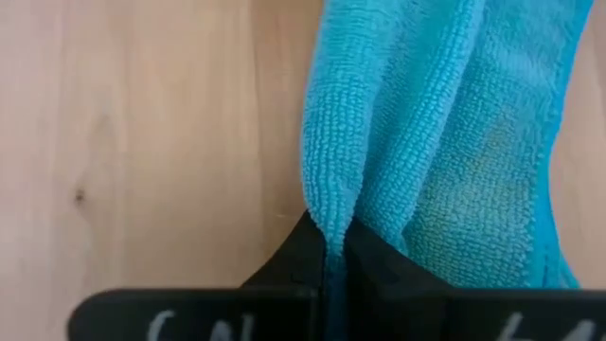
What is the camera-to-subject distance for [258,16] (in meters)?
0.114

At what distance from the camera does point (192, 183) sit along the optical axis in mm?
109

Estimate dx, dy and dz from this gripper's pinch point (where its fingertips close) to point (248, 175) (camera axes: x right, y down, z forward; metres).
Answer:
(-0.030, -0.017, 0.001)

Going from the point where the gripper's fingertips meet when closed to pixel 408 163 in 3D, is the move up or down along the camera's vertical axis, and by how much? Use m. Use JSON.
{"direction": "up", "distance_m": 0.021}

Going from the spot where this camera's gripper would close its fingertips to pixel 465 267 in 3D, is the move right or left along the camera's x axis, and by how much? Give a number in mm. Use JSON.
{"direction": "right", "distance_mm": 47}

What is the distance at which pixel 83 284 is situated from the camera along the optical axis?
0.345 ft

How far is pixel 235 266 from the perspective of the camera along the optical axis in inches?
4.25

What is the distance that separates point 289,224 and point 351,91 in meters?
0.050

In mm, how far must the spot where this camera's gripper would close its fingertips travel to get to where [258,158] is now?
35

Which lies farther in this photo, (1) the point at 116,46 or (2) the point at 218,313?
(1) the point at 116,46

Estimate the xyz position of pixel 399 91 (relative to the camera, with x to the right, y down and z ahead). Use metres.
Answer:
(0.035, -0.029, 0.112)

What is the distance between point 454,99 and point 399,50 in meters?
0.027

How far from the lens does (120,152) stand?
0.356 feet

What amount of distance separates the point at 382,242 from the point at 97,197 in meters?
0.097

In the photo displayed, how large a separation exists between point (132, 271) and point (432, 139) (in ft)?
0.373

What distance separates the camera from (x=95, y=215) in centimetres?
10.7

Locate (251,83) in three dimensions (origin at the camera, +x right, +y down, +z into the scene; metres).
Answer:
(-0.019, -0.032, 0.112)

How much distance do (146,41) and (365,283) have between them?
0.110 meters

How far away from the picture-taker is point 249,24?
0.372 feet

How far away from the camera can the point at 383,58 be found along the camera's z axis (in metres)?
0.110

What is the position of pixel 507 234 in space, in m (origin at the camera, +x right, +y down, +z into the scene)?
(0.072, 0.022, 0.108)

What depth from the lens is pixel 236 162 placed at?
110 mm

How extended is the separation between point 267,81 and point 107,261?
0.277 feet

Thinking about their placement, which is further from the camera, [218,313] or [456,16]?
[456,16]
